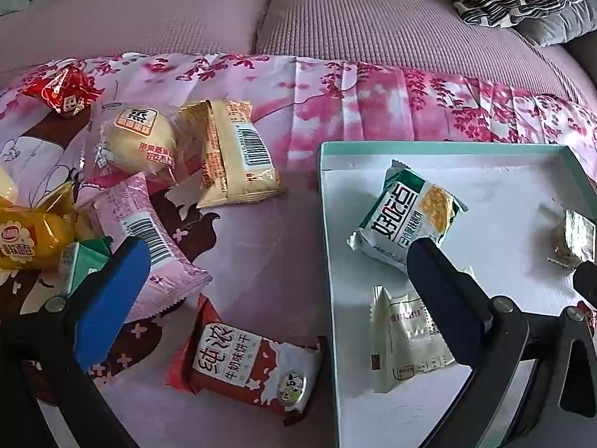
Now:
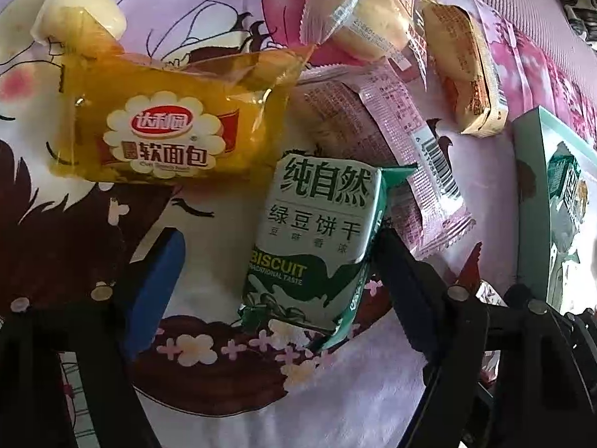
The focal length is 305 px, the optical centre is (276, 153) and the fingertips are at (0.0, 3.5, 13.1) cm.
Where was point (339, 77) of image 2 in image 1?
[97, 195]
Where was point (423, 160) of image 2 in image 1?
[125, 236]
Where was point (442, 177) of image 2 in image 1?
[148, 243]
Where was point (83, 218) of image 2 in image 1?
[3, 291]
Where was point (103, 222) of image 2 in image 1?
[10, 292]
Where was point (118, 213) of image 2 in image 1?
[16, 287]
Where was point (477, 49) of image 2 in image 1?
[215, 131]
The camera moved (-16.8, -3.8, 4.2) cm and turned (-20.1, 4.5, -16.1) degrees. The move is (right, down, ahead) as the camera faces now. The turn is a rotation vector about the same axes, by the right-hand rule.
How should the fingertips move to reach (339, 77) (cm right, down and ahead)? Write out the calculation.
Match in image 1: (97, 195)
Lens distortion: too large to triangulate
Depth ≈ 13.1 cm
Right of the camera ≈ 2.8 cm
Down from the camera ≈ -3.4 cm
Offset = (right, down, depth) - fingertips = (2.8, -3.4, 13.1) - (0.0, 3.5, 13.1) = (2.8, -6.9, 0.0) cm
Between the fingers? no
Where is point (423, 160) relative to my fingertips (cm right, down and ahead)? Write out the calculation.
Match in image 1: (125, 236)
Lens distortion: too large to triangulate
Depth ≈ 11.7 cm
Right of the camera ≈ 6.1 cm
Down from the camera ≈ 0.3 cm
Offset = (right, down, depth) - fingertips = (6.1, 0.3, 11.7) - (0.0, 3.5, 13.1) = (6.1, -3.2, -1.4) cm
Between the fingers? no
